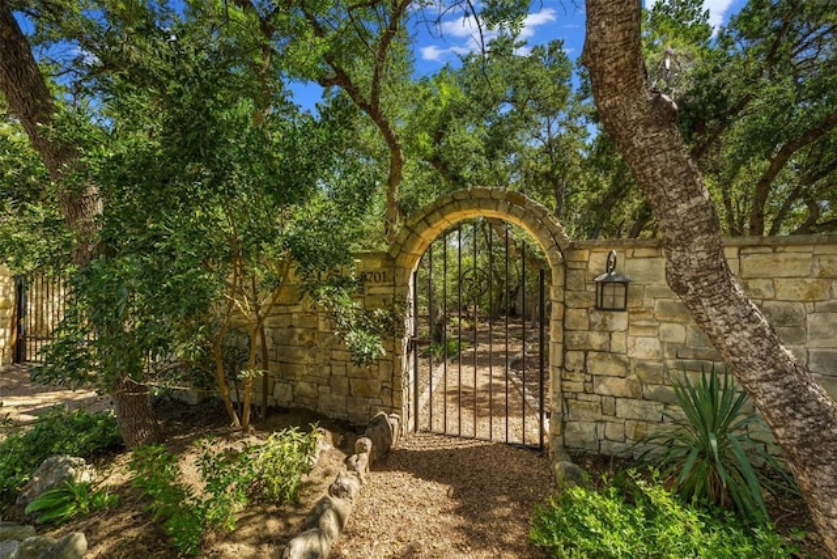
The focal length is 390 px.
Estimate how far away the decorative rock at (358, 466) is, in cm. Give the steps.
Edges: (361, 452), (361, 483)
True size: about 27.0 cm
Size in pixels = 483 - 452 = 31 px
Distance = focal length * true size / size in pixels = 390 * 27.0 / 31 = 339.7 cm
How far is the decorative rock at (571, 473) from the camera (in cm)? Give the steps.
Edges: (554, 474), (587, 474)
True size: about 26.8 cm
Size in pixels = 587 - 554 = 33 px
Distance = focal length * true size / size in pixels = 390 * 26.8 / 33 = 316.7 cm
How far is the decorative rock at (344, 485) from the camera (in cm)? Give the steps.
Edges: (328, 487), (360, 487)
True size: about 24.6 cm
Size in pixels = 360 - 328 = 32 px
Distance = focal length * true size / size in pixels = 390 * 24.6 / 32 = 299.8 cm
